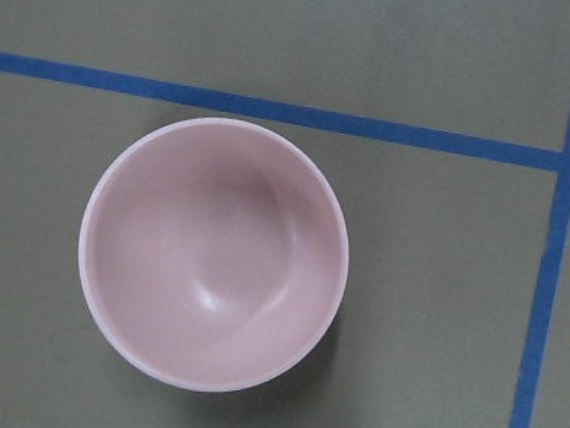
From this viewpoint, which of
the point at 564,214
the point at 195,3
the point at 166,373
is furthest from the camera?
the point at 195,3

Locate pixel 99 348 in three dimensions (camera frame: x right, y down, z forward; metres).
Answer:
(-0.101, 0.074, 0.374)

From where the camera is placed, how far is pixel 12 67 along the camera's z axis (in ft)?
1.257

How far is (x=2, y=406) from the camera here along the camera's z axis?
0.381 meters

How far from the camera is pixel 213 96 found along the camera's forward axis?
36.5 centimetres

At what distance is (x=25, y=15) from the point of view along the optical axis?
0.382 meters

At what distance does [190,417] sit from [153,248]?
95 millimetres

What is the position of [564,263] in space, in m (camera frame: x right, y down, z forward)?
(0.144, 0.025, 0.334)

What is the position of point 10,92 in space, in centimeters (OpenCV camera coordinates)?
(-15.1, -6.7, 38.3)

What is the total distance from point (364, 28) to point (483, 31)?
0.203ft

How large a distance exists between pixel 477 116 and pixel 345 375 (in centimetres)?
15.3

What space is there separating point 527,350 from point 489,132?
0.376 ft

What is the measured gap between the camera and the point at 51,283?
379mm

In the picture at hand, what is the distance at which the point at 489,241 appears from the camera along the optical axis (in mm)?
341

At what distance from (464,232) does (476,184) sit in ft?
0.084

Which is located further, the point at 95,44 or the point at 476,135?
the point at 95,44

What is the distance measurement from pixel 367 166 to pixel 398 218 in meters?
0.032

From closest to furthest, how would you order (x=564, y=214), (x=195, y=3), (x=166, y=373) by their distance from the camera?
(x=166, y=373)
(x=564, y=214)
(x=195, y=3)

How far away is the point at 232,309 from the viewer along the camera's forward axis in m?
0.352

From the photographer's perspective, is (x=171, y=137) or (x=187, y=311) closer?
(x=171, y=137)

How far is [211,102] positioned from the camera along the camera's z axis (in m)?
0.366

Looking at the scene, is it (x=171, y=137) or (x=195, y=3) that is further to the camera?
(x=195, y=3)

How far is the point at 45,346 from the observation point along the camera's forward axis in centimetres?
37.9
